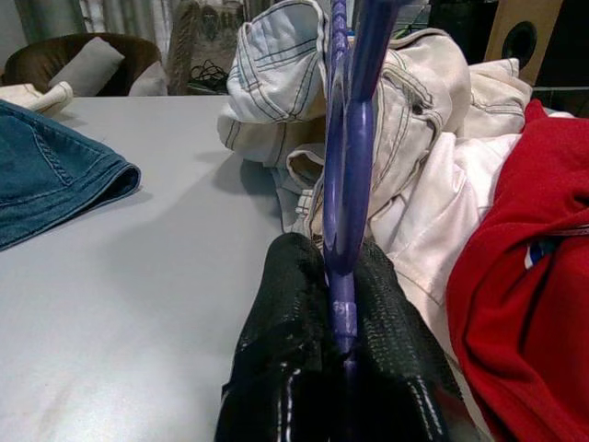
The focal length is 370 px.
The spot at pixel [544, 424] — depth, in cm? Approximately 13.0 cm.
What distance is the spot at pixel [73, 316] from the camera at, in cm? Approximately 21.3 cm.
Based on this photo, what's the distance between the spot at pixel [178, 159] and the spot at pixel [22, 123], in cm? Approximately 14.4 cm.
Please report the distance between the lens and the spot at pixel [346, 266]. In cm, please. Approximately 6.8 cm.
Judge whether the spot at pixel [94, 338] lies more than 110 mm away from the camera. Yes.
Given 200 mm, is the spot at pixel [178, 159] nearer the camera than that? No.
